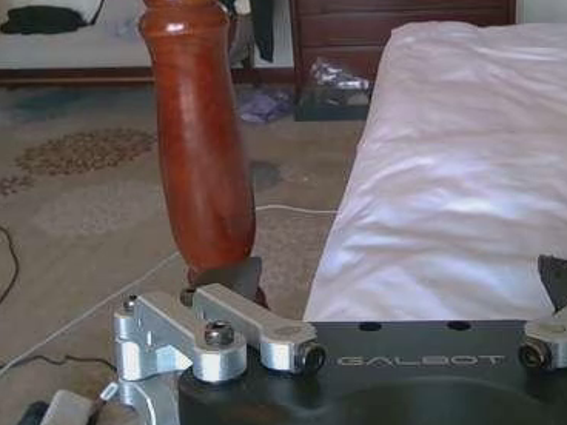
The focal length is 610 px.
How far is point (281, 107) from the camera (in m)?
3.048
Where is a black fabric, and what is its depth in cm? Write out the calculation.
Location: (25, 20)
Edges: (8, 19), (82, 19)
Size in the image = 82 - 8 = 74 px
Actual size ≈ 41.0 cm
Distance = focal length * actual size / size in the image = 610 * 41.0 / 74 = 338.0 cm
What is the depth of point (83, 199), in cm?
220.2
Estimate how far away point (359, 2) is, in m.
3.132
